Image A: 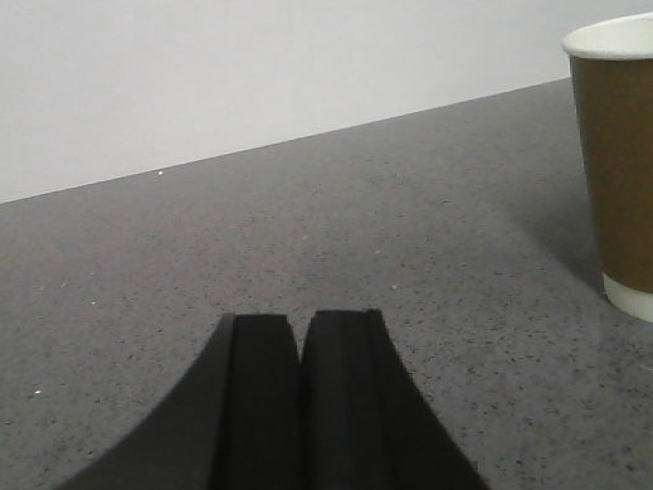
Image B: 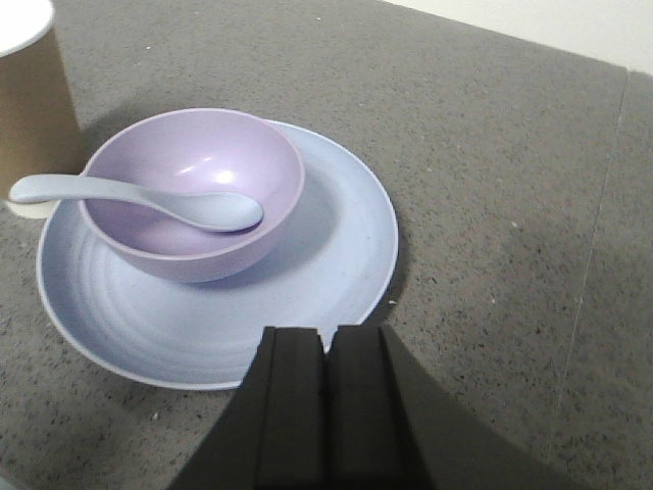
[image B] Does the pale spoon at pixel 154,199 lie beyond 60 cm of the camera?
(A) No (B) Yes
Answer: A
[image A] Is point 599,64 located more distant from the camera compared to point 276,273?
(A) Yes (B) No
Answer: B
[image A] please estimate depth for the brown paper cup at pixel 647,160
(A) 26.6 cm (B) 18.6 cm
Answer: A
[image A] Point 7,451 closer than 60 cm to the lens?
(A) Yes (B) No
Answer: A
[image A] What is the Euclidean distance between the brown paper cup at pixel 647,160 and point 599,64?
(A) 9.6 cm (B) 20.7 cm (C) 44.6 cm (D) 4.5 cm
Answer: D
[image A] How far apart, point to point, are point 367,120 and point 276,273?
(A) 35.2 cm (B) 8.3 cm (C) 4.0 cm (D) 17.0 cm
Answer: A
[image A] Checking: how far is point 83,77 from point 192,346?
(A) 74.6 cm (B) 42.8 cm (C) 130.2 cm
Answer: B
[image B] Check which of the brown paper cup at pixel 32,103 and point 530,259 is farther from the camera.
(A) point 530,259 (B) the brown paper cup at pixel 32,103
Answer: A
